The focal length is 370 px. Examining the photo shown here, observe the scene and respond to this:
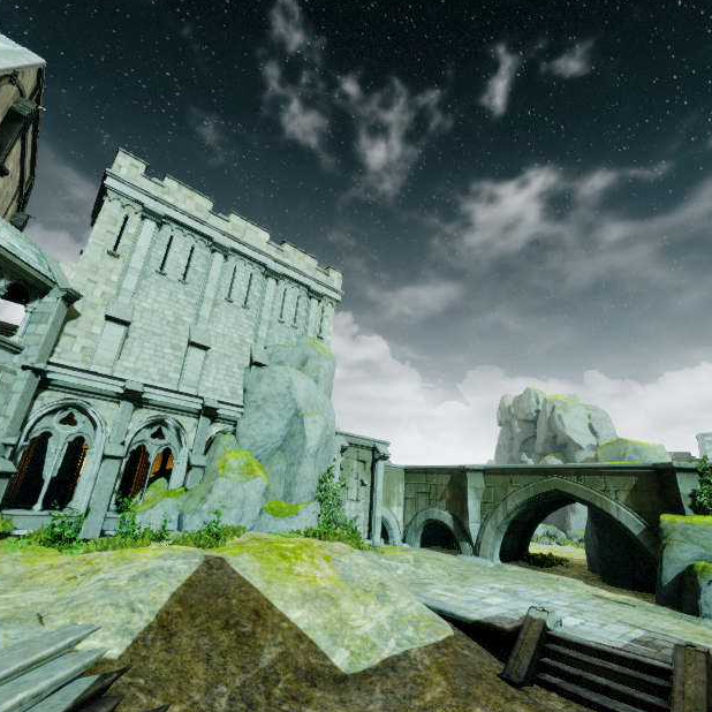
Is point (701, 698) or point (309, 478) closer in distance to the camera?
point (701, 698)

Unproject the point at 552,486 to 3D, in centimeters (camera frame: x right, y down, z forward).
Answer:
(954, 636, 1808)

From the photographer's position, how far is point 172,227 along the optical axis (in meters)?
18.3

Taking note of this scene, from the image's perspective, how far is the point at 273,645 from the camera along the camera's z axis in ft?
26.2

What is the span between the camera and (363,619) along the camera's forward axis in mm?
9507

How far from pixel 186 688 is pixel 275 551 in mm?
5520

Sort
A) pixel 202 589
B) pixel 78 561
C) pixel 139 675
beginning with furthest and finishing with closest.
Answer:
pixel 78 561 → pixel 202 589 → pixel 139 675

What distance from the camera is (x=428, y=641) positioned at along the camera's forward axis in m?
9.13

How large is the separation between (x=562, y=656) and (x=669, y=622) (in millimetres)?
5182

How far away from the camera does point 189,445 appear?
16.3m

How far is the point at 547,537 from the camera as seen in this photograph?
38.0m

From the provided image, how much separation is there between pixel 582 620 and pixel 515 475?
953cm

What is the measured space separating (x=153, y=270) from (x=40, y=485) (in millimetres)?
18381

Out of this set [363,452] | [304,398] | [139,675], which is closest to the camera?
[139,675]

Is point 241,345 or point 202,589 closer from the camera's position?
point 202,589

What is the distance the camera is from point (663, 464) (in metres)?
15.1

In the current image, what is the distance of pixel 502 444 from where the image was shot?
227 ft

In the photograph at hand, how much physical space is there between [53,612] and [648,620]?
15.4m

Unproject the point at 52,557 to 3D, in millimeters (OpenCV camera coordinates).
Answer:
(-9115, 6026, 10998)

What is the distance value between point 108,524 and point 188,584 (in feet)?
23.7

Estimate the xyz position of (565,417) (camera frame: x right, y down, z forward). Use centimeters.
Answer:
(2749, 811, 4891)

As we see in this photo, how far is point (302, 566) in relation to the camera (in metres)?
11.3

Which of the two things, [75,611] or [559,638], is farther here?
[559,638]
